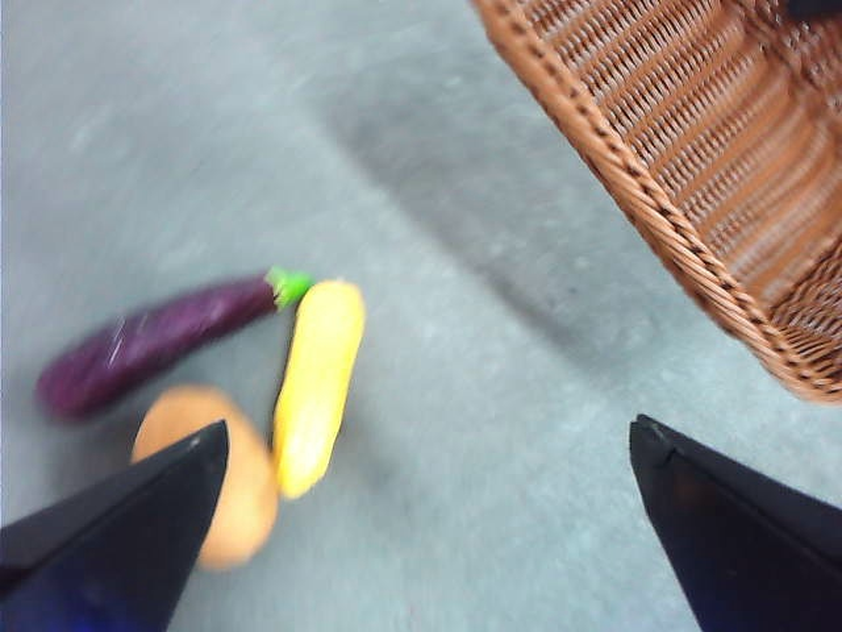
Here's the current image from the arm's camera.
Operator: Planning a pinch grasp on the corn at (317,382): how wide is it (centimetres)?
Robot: 4.0 cm
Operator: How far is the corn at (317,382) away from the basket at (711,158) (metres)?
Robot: 0.271 m
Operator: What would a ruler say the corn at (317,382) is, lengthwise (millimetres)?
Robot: 140 mm
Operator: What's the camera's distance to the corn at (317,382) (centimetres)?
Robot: 35.1 cm
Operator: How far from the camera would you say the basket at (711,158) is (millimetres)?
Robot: 361 mm
